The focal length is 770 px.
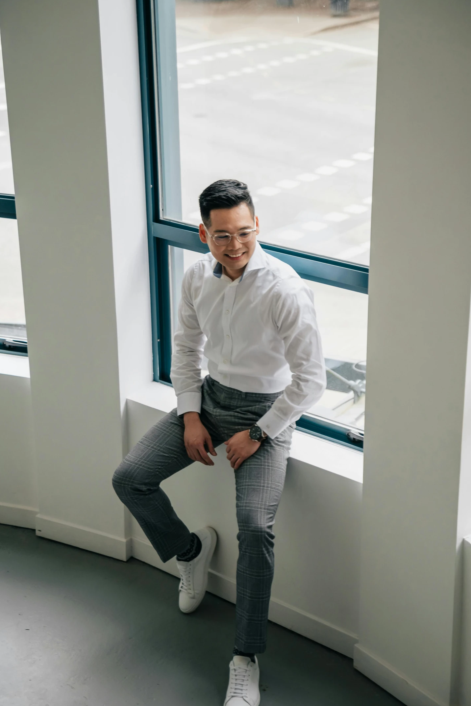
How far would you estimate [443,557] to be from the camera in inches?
89.8

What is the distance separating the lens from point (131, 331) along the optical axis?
10.2ft

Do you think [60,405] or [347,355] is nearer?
[347,355]

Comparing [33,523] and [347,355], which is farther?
[33,523]

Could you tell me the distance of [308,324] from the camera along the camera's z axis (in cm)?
247

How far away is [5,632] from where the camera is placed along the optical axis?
9.43 feet

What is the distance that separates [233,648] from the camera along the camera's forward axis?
2.78m

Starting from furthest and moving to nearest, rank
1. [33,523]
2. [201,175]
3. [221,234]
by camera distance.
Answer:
[33,523] → [201,175] → [221,234]

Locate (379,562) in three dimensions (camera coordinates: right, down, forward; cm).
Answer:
(47, 67, 249)

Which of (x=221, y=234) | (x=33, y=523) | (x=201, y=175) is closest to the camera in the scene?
(x=221, y=234)

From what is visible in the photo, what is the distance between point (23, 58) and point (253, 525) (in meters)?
1.91

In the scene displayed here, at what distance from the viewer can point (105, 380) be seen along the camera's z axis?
3128 mm

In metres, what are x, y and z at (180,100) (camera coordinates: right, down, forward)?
(-0.21, -0.95, 2.92)

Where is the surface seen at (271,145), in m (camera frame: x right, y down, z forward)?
(0.13, -0.72, 2.67)

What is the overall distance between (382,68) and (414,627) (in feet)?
5.48

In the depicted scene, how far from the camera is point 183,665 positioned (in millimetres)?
2704

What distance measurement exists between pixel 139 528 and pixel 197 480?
440 mm

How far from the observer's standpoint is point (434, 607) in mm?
2342

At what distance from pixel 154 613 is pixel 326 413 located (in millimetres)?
1023

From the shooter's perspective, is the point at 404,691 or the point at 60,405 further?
the point at 60,405

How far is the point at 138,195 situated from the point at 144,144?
0.64 ft

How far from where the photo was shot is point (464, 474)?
2191 millimetres

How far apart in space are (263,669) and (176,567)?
616 mm
